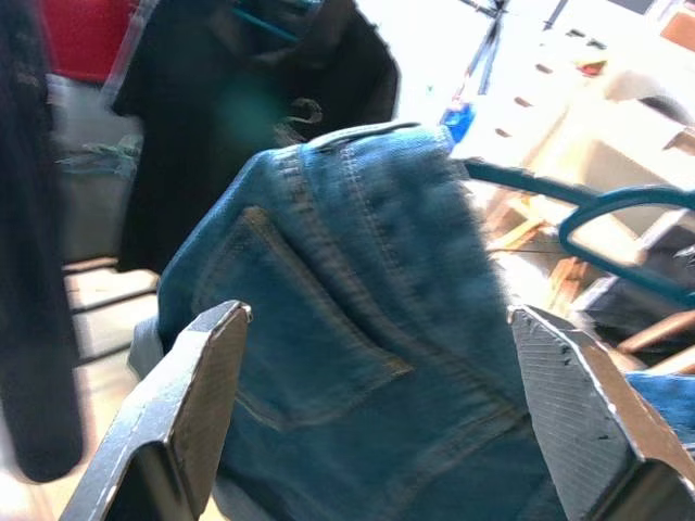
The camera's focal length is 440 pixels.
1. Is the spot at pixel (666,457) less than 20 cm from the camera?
Yes
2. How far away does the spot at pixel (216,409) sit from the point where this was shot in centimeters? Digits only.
8
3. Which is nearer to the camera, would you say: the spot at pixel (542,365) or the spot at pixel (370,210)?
spot at pixel (542,365)
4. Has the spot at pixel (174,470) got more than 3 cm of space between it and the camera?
Yes
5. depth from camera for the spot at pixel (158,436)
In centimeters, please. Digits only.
6
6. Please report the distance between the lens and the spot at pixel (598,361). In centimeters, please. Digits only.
8
